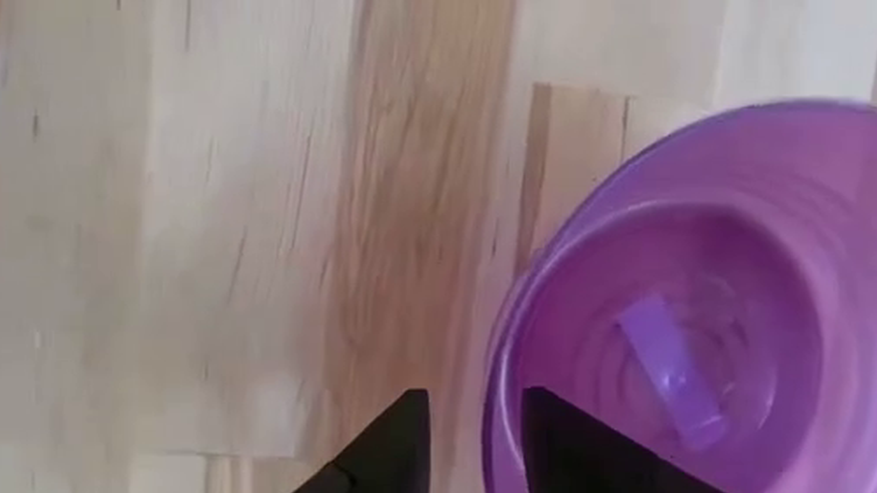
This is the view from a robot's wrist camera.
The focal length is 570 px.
(1) Looking at this frame, should the TCP go left to align with the small round purple plastic bowl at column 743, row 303?
Solution: No
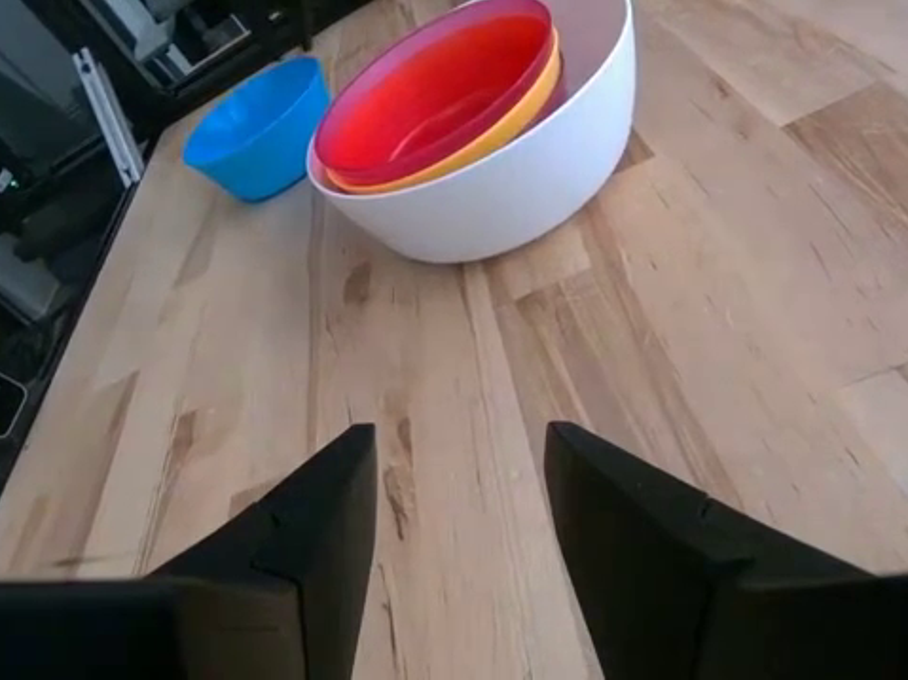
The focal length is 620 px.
(2) Looking at this frame, should the TCP go left to align with the blue bowl at column 245, row 146?
Solution: Yes
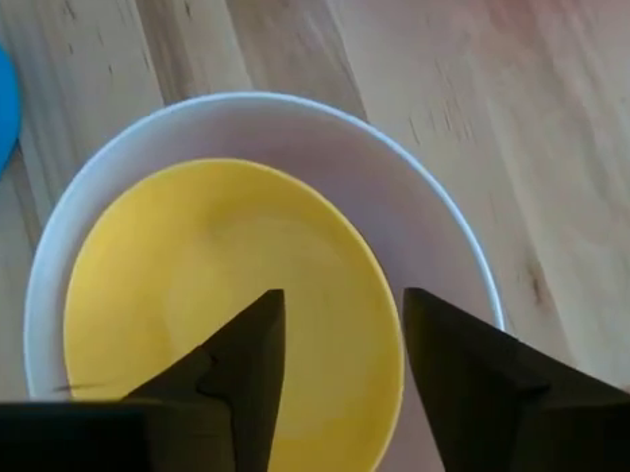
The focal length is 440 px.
(3) Looking at this frame, should the TCP go left to align with the white bowl at column 278, row 130?
Solution: Yes
